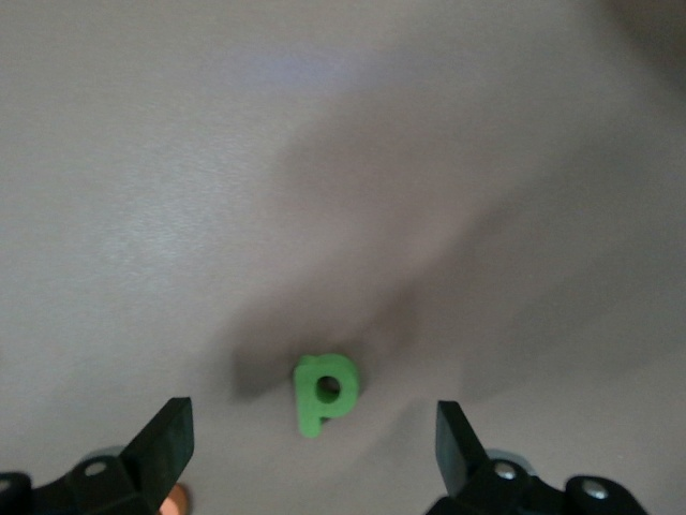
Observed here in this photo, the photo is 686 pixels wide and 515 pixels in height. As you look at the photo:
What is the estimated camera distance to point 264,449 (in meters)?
0.17

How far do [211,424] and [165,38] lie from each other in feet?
0.49

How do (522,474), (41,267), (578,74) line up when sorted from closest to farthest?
(522,474)
(578,74)
(41,267)

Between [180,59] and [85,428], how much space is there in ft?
0.51

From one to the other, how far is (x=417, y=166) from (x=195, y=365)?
0.12 m

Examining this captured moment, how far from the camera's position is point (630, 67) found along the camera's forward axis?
0.14 m

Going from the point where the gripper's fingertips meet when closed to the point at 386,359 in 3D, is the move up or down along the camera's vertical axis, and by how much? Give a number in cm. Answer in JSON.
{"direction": "up", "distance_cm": 2.0}

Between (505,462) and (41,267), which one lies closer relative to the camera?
(505,462)

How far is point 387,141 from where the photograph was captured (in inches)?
5.75

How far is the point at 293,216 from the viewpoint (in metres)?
0.15

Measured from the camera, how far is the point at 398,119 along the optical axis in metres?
0.14

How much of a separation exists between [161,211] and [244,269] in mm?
38

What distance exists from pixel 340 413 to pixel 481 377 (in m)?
0.06

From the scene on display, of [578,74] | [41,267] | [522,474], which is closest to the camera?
[522,474]

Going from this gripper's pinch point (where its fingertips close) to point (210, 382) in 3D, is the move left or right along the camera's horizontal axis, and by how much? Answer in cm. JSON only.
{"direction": "left", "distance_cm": 4.4}

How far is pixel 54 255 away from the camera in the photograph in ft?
0.52

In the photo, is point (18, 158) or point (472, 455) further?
point (18, 158)

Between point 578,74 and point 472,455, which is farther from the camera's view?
point 578,74

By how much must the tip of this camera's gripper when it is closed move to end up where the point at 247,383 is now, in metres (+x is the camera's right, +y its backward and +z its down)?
(-0.029, -0.005, -0.009)

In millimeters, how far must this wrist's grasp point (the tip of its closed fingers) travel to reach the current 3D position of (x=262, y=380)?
26

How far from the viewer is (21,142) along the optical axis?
151mm

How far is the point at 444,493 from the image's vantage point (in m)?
0.18

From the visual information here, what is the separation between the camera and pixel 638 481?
173 mm

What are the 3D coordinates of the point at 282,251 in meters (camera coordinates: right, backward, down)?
(-0.024, -0.156, -0.003)

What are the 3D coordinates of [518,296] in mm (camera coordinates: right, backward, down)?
(65, -157, 14)

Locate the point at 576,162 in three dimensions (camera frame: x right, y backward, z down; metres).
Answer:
(0.081, -0.145, -0.034)

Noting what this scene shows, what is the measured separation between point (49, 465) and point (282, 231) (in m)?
0.15
